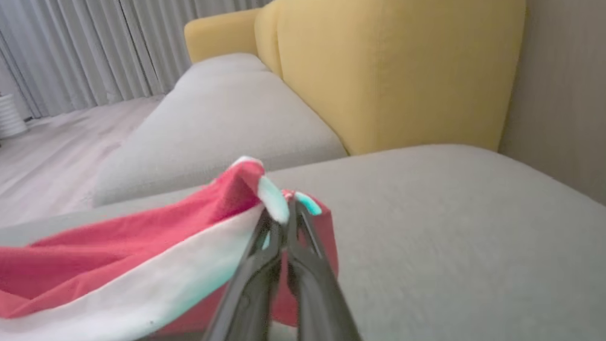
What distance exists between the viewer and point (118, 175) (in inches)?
23.97

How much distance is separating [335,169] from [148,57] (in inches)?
141.40

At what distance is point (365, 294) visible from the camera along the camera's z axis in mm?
238

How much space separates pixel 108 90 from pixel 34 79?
0.77 m

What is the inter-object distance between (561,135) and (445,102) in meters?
0.21

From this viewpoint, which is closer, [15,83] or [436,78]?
[436,78]

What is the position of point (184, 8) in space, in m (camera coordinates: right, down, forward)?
(-1.275, -1.740, 3.198)

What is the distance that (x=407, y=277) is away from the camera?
9.83 inches

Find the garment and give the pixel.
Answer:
[94,259]

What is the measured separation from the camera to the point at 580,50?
0.51m

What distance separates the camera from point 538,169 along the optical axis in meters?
0.60

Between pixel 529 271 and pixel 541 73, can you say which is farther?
pixel 541 73

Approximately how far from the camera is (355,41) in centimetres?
58.7

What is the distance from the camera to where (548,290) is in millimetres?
233

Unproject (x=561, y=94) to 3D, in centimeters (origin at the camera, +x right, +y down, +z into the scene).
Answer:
(45.2, -13.3, 54.8)

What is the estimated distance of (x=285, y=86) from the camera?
1143 millimetres

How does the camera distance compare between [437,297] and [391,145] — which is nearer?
[437,297]

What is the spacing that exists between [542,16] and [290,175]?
53.5 cm
